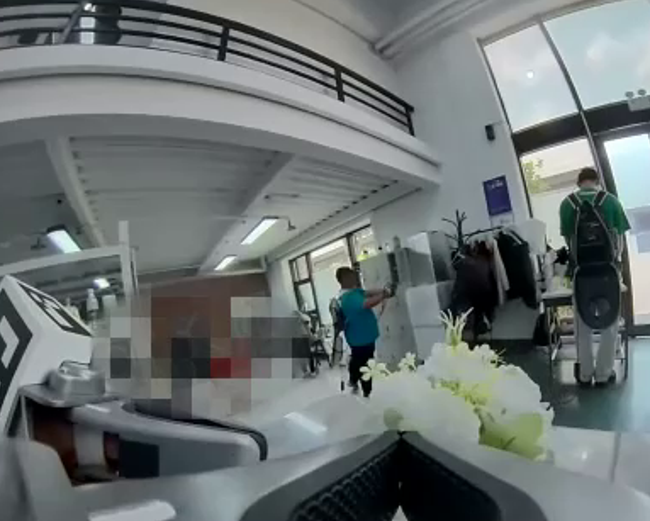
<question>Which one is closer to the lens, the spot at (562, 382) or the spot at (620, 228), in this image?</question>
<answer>the spot at (620, 228)</answer>
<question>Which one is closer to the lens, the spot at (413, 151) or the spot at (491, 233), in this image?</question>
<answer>the spot at (491, 233)</answer>
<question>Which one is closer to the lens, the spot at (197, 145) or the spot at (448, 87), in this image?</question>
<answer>the spot at (197, 145)</answer>
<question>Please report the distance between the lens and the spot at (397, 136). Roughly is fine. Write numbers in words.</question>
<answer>nine feet</answer>
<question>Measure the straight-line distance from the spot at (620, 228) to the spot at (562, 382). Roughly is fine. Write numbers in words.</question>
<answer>four feet</answer>
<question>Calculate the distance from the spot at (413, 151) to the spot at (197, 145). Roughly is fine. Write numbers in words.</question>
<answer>eight feet</answer>
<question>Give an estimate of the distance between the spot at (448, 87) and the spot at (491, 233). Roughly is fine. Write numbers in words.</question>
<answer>seven feet</answer>
